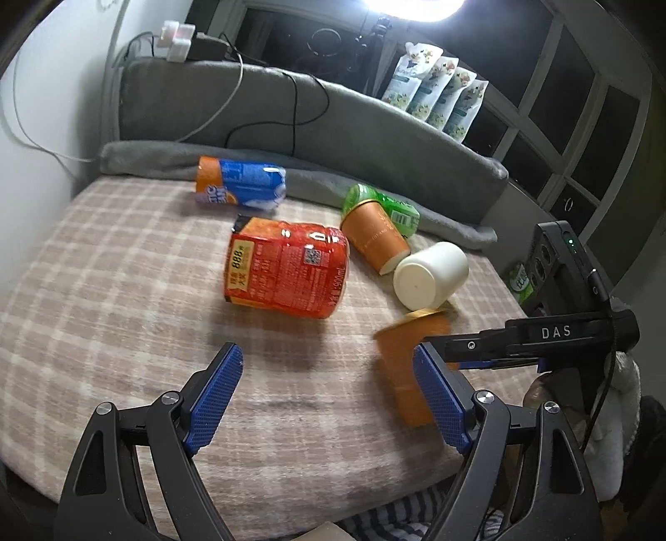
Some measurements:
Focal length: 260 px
Question: Relative to the camera, is the plaid cloth near (124, 291) nearer than the grey cushion near (286, 116)? Answer yes or no.
Answer: yes

Question: Relative to the camera, is the spot at (155, 250) nearer than the spot at (200, 396)? Answer yes or no.
Answer: no

Question: Relative to the camera, is the spot at (353, 437) nearer than the spot at (412, 239)? Answer yes or no.
Answer: yes

Question: Relative to the camera, is the spot at (529, 173) nearer than the spot at (291, 59)? Answer yes or no.
Answer: no

Question: Tell me how far into the scene the spot at (326, 174) sits, measured from the camera. Use cm.
Answer: about 41 centimetres

Question: Roughly how far is the grey cushion near (286, 116) from the spot at (412, 239) in the actual scene in cm?
Answer: about 31 centimetres

